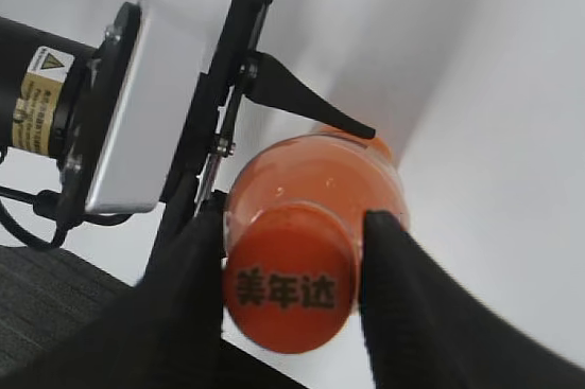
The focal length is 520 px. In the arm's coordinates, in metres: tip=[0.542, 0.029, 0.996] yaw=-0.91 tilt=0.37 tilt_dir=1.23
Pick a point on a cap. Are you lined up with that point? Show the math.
Cap: at (293, 292)
Spot straight below the gripper: (295, 252)
Error right in the picture ≈ 0.001 m
Error up in the picture ≈ -0.005 m
Picture right, in the arm's axes = (cos(yaw), sin(yaw)) = (cos(-0.91), sin(-0.91)) = (0.614, -0.790)
Picture up, in the arm's axes = (-sin(yaw), cos(yaw)) = (0.790, 0.614)
Move = error right × picture right + error up × picture up = 0.001 × (0.614, -0.790) + (-0.005) × (0.790, 0.614) = (-0.003, -0.004) m
New position = tip + move = (0.542, 0.029) + (-0.003, -0.004) = (0.539, 0.025) m
Length of the move = √((-0.003)² + (-0.004)²) = 0.005 m
Lined up (within 0.02 m)? 0.005 < 0.02, so yes
